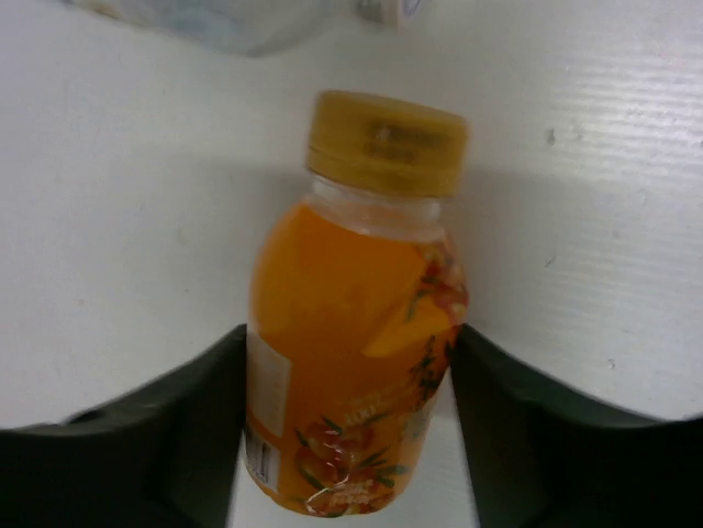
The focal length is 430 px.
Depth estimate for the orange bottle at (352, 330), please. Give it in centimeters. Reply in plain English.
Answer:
Measured from the camera, the orange bottle at (352, 330) is 10.0cm away.
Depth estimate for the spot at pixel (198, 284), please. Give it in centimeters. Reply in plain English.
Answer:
Measured from the camera, the spot at pixel (198, 284) is 18.6cm away.
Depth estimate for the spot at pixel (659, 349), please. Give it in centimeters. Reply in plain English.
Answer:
Measured from the camera, the spot at pixel (659, 349) is 13.9cm away.
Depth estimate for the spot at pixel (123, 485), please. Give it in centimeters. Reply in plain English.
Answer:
Measured from the camera, the spot at pixel (123, 485) is 6.2cm away.
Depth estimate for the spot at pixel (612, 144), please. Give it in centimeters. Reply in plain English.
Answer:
Measured from the camera, the spot at pixel (612, 144) is 12.4cm away.
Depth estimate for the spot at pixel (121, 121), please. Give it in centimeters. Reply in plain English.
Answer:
Measured from the camera, the spot at pixel (121, 121) is 17.0cm away.
